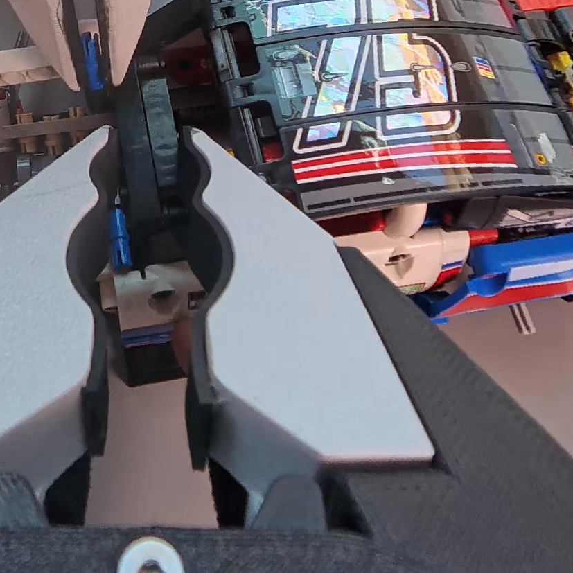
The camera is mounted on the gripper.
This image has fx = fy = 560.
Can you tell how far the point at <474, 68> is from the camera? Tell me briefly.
Measured from the camera, the point at <474, 68> is 154 mm away.

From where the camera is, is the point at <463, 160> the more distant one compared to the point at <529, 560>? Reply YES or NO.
YES

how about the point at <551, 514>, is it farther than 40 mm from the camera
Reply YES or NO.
YES

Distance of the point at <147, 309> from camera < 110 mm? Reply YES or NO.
NO

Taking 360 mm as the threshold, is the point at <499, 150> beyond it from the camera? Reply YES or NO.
NO

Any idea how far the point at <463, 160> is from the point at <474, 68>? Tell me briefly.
The straight-line distance between the point at <463, 160> and the point at <474, 68> is 29 mm.

